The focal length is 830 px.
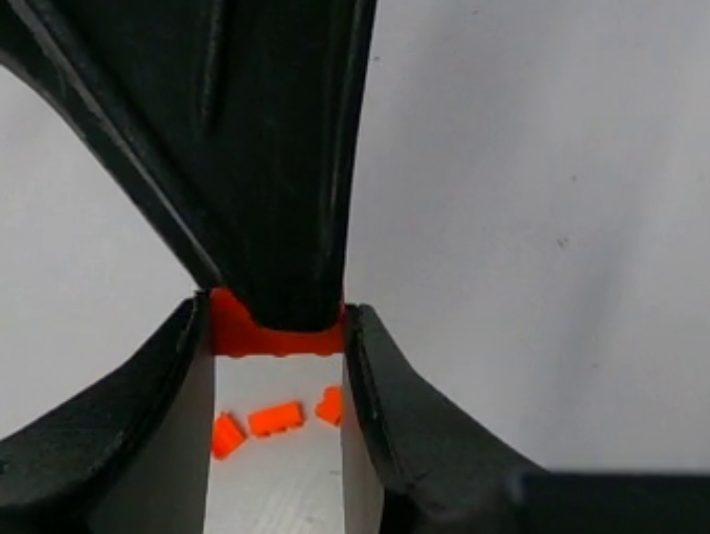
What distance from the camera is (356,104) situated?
133mm

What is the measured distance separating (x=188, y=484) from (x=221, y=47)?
2.58 inches

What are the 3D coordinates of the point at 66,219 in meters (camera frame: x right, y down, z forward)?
(-0.155, -0.025, 0.433)

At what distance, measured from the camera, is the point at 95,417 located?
0.09 metres

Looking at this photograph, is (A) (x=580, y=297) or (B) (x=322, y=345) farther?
(A) (x=580, y=297)

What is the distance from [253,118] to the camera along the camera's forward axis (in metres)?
0.13

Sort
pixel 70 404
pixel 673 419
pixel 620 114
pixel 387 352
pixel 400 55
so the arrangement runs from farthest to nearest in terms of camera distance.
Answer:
pixel 400 55, pixel 620 114, pixel 673 419, pixel 387 352, pixel 70 404

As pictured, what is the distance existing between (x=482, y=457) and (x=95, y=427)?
4.1 cm

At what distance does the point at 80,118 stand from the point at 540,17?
1.093 feet

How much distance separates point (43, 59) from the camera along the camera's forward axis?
15.7 cm

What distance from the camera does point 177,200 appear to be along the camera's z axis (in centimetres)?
12.6

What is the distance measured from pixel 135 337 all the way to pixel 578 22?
0.921 ft

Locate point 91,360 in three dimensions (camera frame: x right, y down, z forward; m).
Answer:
(-0.132, 0.046, 0.406)

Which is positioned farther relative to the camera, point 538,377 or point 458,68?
point 458,68

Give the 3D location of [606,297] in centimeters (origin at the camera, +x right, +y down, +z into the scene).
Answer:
(11.5, 1.4, 38.4)

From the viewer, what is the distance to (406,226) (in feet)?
1.34

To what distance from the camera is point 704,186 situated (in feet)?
1.29

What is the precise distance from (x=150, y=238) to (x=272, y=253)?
30.8 cm

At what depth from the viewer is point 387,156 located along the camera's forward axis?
16.55 inches

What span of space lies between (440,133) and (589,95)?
0.08m

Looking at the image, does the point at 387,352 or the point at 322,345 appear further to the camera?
the point at 322,345

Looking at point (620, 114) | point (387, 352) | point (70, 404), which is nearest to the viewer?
point (70, 404)

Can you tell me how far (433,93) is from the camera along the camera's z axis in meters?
0.43
